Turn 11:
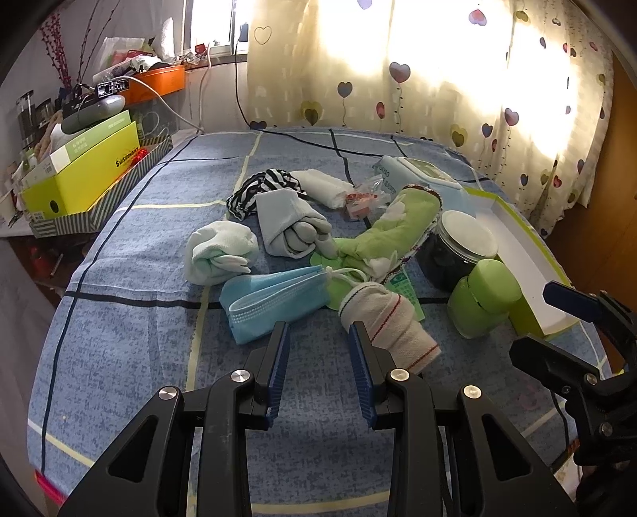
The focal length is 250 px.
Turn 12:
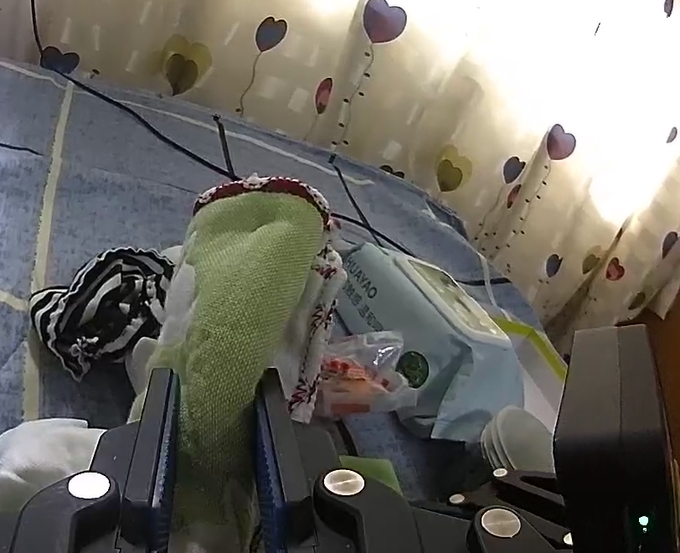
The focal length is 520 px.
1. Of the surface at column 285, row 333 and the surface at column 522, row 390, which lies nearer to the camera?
Should be the surface at column 285, row 333.
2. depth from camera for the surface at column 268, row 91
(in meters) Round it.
About 0.61 meters from the camera.
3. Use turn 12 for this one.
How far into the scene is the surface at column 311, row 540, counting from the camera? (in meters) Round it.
About 0.07 meters from the camera.
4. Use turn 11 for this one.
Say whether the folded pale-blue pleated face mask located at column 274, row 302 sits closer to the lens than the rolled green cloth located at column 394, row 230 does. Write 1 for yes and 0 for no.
1
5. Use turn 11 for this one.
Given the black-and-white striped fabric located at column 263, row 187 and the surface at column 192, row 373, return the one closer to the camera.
The surface at column 192, row 373, by the look of it.
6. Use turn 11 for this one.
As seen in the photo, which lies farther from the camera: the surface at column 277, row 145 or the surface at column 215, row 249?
The surface at column 277, row 145 is deeper.
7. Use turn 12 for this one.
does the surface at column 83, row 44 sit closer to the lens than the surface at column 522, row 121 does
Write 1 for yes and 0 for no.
1
